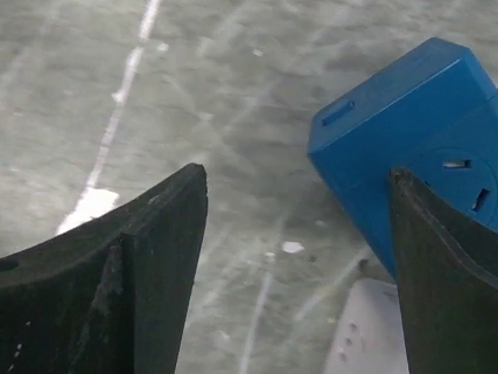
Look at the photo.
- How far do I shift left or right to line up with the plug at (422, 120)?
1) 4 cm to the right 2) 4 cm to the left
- 1
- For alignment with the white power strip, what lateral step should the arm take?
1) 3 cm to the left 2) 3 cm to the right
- 2
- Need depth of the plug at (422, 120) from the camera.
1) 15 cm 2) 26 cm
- 1
